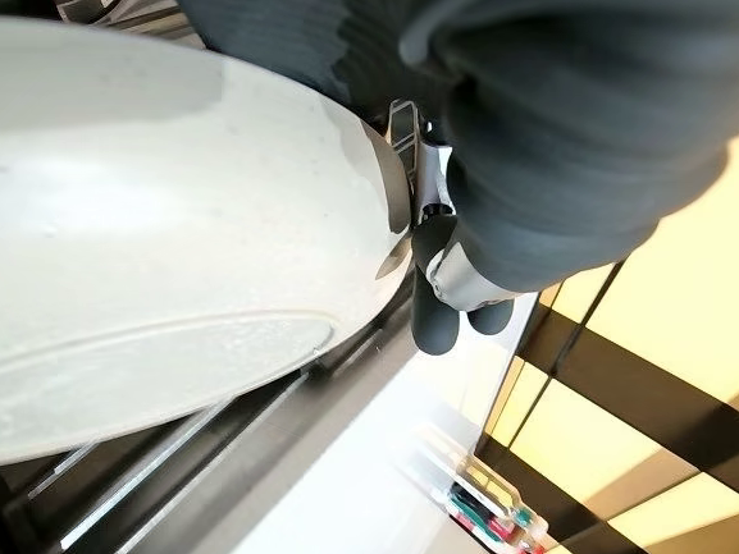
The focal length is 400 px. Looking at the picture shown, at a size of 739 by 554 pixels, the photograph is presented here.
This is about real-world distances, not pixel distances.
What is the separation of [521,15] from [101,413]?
15.5 centimetres

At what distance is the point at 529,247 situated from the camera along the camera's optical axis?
0.07m

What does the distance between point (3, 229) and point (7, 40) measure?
0.099ft

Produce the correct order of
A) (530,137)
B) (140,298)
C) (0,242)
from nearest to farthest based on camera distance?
(530,137)
(0,242)
(140,298)

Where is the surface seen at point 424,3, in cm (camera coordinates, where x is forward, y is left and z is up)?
(5.4, -0.7, 3.5)

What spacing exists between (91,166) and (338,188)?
5.1 cm

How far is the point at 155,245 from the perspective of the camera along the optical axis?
8.6cm

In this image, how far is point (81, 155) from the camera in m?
0.07

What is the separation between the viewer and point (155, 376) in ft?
0.45

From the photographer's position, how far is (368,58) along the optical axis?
0.276ft

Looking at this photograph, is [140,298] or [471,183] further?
[140,298]

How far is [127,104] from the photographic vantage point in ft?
0.24

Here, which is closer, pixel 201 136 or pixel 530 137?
pixel 530 137

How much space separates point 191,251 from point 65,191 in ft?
0.08

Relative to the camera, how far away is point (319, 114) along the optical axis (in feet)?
0.33

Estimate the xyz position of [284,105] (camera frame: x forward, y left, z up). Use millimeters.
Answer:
(93, 19, 38)

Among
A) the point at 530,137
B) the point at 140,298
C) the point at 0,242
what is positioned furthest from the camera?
the point at 140,298

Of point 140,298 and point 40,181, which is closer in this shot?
point 40,181

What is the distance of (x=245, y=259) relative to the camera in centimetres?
10.1

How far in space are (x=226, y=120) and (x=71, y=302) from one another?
60 mm

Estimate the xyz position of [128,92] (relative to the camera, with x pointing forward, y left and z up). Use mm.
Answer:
(74, 41, 32)

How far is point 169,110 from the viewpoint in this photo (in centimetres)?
7.7
